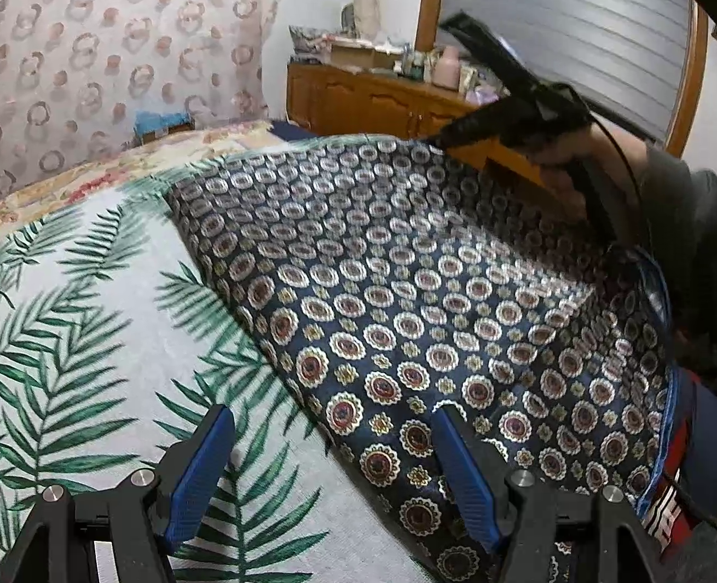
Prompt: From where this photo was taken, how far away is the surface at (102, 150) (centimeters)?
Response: About 141.1 centimeters.

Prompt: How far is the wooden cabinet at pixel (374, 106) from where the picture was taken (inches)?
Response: I'd estimate 62.2 inches.

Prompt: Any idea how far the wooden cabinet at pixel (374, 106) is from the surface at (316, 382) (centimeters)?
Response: 176.3 centimeters

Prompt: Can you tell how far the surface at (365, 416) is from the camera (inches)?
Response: Around 4.8 inches.

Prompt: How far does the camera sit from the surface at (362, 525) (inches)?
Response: Somewhere near 4.2 inches.

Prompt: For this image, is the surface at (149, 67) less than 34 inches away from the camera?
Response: nope

